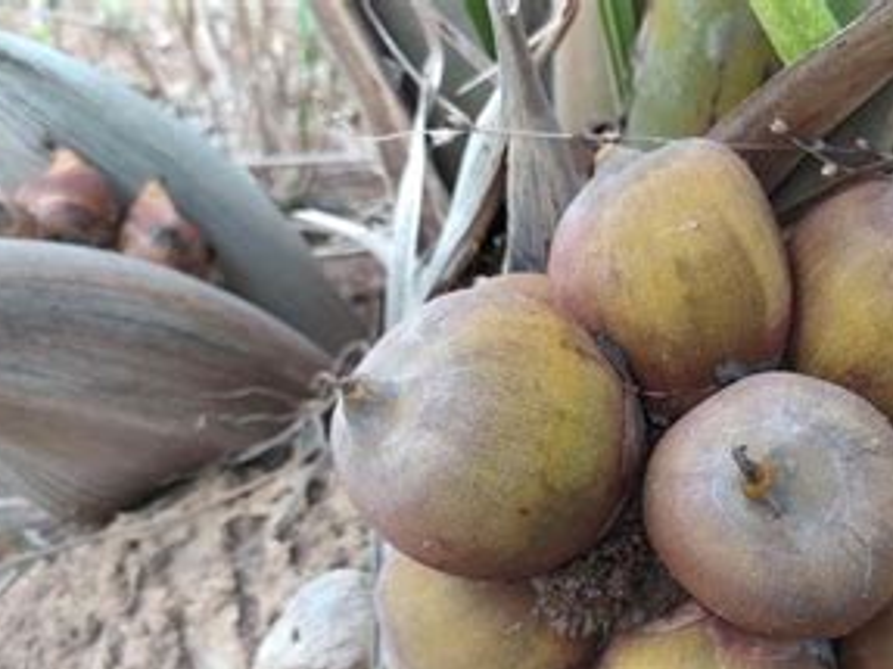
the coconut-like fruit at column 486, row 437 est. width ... 6 centimetres.
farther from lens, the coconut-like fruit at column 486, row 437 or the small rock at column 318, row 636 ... The small rock.
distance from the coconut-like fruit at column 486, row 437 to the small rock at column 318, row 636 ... 15 centimetres.
